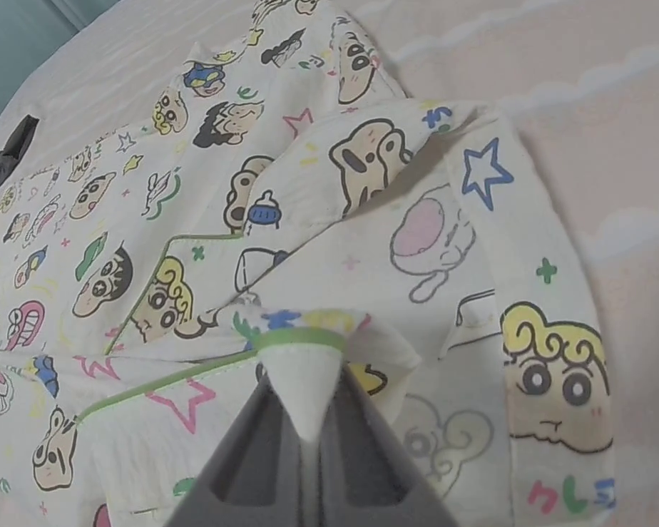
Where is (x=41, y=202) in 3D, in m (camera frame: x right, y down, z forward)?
(-0.341, -0.056, 0.359)

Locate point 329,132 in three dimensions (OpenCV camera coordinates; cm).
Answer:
(0.0, -6.1, 16.8)

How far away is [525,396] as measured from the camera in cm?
10.7

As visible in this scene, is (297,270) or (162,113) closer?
(297,270)

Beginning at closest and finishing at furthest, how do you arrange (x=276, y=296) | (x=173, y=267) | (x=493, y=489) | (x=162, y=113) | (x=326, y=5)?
(x=493, y=489), (x=276, y=296), (x=173, y=267), (x=326, y=5), (x=162, y=113)

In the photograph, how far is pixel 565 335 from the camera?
0.10m

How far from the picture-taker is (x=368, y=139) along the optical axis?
0.513 ft

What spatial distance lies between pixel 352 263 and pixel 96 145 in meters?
0.33

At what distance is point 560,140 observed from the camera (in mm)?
144

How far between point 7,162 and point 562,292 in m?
0.77

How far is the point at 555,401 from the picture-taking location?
10.1 cm

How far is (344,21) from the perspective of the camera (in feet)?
0.68

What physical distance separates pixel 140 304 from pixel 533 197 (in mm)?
191

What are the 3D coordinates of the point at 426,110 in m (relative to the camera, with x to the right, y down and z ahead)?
(0.040, -0.060, 0.139)

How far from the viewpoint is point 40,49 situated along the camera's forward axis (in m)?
1.31

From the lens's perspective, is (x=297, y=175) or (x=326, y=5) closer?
(x=297, y=175)

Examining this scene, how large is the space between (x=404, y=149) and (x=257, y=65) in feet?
0.58

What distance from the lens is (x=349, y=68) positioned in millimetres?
187

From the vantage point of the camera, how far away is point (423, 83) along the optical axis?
186 millimetres

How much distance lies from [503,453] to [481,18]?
0.23 metres

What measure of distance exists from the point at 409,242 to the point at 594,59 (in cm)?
13.9

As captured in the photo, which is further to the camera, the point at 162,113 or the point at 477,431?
the point at 162,113

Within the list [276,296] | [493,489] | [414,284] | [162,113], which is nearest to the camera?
[493,489]
